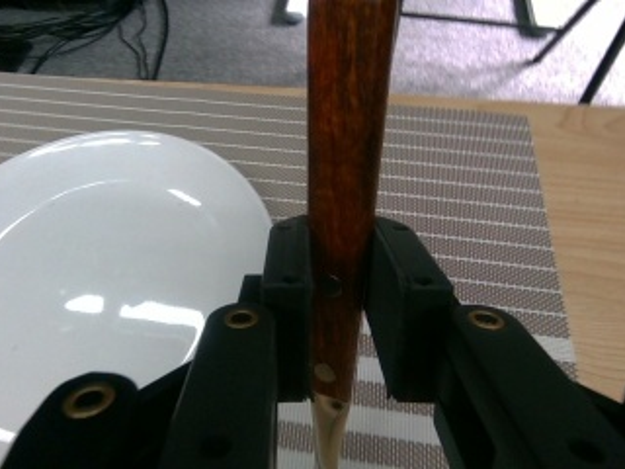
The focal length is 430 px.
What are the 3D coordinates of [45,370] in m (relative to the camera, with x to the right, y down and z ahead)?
(-0.128, 0.065, 0.197)

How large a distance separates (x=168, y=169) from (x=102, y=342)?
10.5cm

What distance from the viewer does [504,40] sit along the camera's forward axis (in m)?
1.23

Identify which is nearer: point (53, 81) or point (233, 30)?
point (53, 81)

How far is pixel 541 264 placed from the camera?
0.23 metres

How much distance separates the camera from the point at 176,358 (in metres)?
0.20

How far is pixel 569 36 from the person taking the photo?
4.053 feet

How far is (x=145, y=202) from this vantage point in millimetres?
245

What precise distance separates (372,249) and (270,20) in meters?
1.43

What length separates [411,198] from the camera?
25.2 centimetres

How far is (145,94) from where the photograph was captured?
0.975 ft

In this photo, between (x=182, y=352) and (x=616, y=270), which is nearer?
(x=182, y=352)

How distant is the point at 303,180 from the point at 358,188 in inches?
6.92

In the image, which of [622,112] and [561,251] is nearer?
[561,251]

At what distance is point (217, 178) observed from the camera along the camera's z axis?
0.794ft

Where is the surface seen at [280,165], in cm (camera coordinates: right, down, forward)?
(-2.0, -4.3, 26.5)

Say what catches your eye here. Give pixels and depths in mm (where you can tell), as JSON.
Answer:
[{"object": "plate", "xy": [67, 294], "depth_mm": 217}, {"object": "wooden-handled utensil", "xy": [348, 127]}, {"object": "striped mat", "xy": [458, 176], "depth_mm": 259}]

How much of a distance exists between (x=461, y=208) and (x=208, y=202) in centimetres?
14.6
